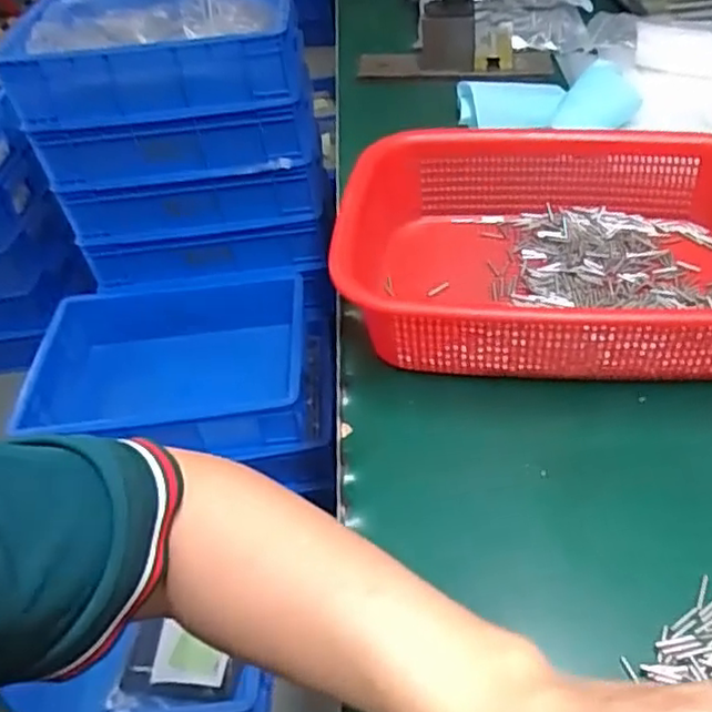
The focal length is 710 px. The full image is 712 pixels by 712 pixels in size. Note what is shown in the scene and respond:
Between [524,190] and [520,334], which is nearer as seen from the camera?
[520,334]

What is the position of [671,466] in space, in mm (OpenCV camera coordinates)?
(173, 61, 382)

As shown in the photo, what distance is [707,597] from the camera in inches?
12.89

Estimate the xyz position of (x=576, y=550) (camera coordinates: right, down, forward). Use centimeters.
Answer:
(11.1, 9.7, 35.7)

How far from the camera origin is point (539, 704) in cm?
24.4

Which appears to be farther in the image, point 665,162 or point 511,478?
point 665,162

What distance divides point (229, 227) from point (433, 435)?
0.857 m

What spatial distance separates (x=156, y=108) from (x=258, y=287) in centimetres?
34.2

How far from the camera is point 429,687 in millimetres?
260

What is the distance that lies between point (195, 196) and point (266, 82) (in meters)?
0.231

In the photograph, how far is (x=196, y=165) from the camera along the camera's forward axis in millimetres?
1125

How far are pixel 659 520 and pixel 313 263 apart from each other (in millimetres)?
939

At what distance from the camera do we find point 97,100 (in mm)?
1033

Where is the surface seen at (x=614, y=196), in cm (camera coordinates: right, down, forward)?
(19.9, -12.2, 52.4)

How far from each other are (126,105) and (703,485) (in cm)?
94.7

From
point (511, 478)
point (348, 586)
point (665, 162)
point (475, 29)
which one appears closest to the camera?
point (348, 586)

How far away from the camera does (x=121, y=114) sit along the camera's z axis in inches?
41.25

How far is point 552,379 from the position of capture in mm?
429

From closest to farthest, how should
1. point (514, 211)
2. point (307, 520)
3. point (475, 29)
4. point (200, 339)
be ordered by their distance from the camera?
point (307, 520) < point (514, 211) < point (475, 29) < point (200, 339)

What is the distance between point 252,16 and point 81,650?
100.9 cm

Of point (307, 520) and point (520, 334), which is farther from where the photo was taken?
point (520, 334)

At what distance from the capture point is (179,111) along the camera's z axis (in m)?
1.059

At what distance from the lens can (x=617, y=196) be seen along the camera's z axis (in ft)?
1.719
